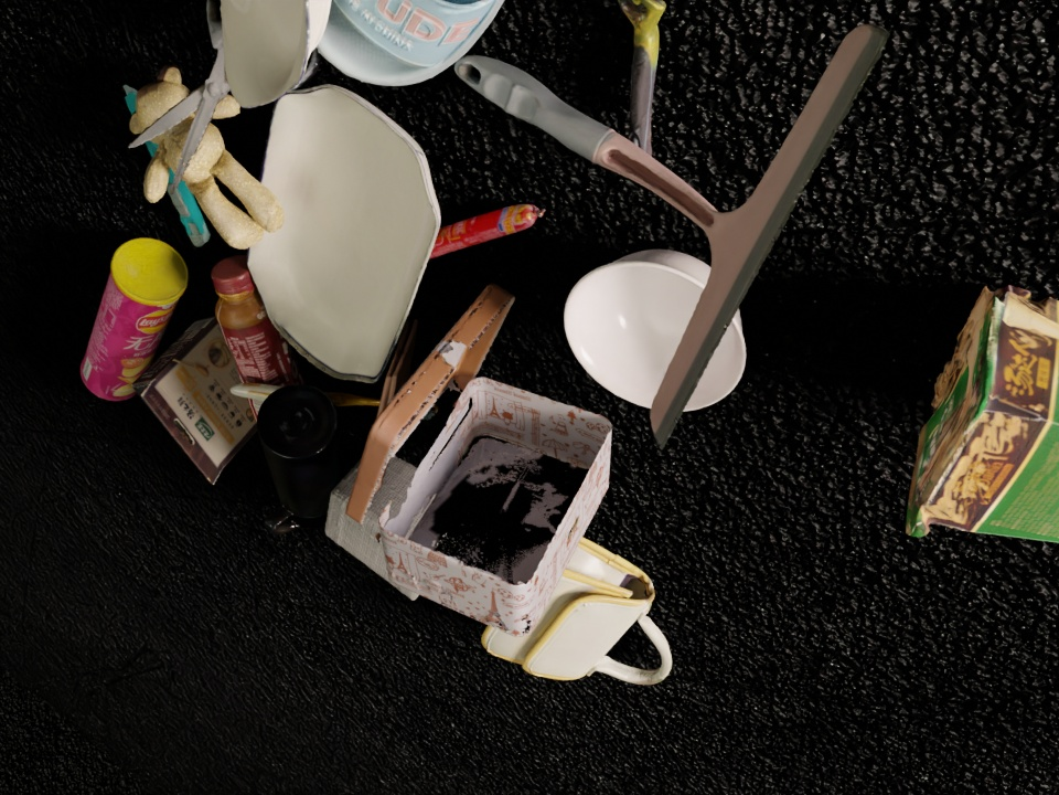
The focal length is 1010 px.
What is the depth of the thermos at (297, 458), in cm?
95.6
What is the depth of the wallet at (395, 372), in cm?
83.0
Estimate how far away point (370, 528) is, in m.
0.935
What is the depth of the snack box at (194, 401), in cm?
97.7
